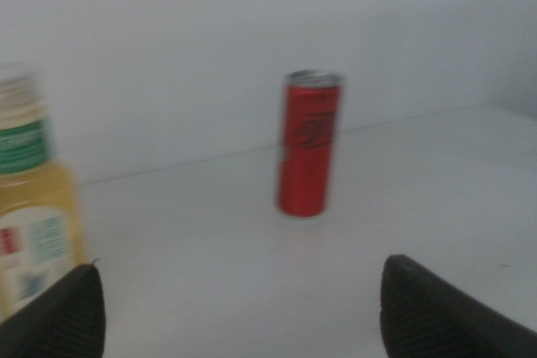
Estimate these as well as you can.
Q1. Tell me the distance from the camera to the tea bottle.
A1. 27.3 centimetres

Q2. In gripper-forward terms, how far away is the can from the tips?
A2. 31.9 centimetres

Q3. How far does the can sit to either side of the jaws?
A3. 7.5 centimetres right

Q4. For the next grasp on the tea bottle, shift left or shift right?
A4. left

